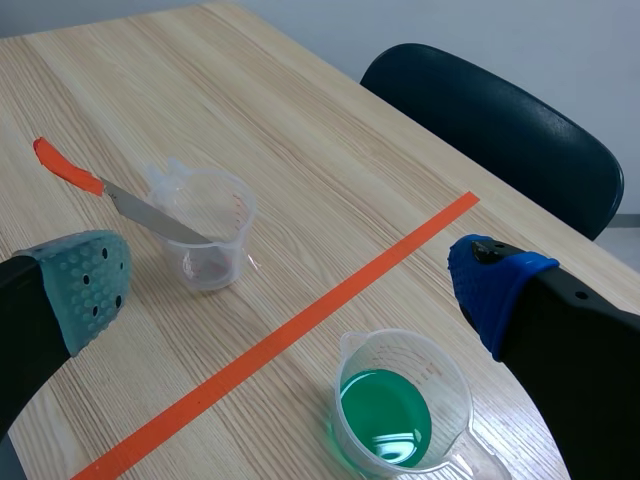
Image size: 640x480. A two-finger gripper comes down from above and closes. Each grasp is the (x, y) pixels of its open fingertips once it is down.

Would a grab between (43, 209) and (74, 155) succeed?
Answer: Yes

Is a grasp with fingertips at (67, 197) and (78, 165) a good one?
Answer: Yes

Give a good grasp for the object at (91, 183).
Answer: [[62, 201], [83, 161]]

